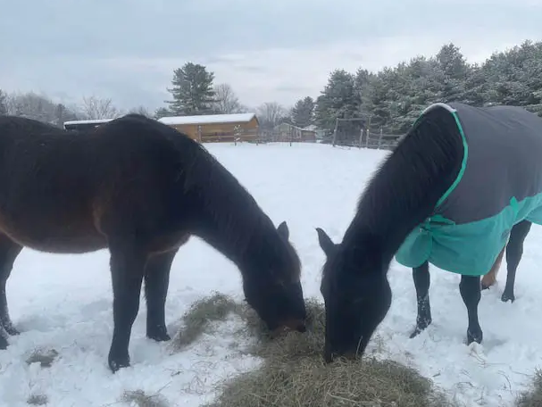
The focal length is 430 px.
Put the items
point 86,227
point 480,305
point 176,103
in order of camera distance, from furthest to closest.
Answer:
point 176,103, point 480,305, point 86,227

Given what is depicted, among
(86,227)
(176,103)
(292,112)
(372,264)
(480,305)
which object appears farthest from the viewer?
(292,112)

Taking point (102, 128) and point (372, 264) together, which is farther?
point (102, 128)

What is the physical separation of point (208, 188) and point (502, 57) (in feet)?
98.4

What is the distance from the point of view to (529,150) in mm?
3671

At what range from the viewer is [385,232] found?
3106 millimetres

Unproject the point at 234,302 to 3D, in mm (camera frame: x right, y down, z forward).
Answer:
(-381, 1025, 4425)

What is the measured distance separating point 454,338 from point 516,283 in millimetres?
1761

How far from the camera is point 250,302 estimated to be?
139 inches

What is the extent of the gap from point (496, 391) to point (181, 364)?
2310mm

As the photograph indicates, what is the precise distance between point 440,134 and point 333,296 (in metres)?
1.54

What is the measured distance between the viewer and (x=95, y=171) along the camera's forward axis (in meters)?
3.47

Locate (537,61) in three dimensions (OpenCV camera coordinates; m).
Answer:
(13.50, -7.20, 21.57)

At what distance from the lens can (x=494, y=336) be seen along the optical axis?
3782 millimetres

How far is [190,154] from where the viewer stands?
3527mm

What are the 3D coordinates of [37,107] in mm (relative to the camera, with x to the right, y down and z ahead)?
(-38308, -15779, 69878)

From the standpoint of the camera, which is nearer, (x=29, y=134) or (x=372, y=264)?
(x=372, y=264)

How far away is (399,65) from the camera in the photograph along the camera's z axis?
118 ft

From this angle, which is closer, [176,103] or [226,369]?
[226,369]

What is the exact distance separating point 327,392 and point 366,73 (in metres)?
41.0

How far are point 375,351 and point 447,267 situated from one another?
93 cm

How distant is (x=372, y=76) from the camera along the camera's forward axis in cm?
3753

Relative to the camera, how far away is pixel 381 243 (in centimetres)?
307
